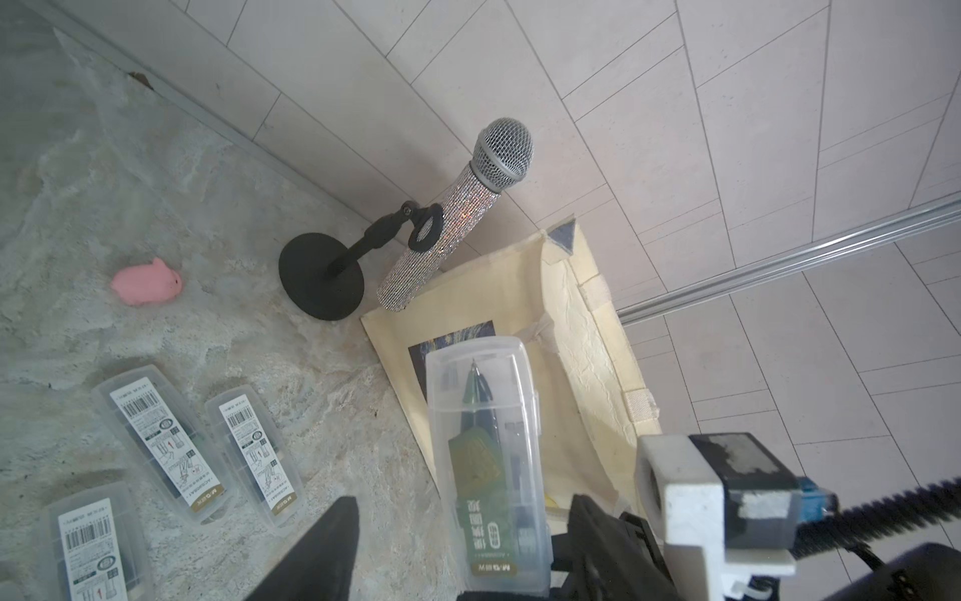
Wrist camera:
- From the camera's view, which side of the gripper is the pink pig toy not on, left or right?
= right
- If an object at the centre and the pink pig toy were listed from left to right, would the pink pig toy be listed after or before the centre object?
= before
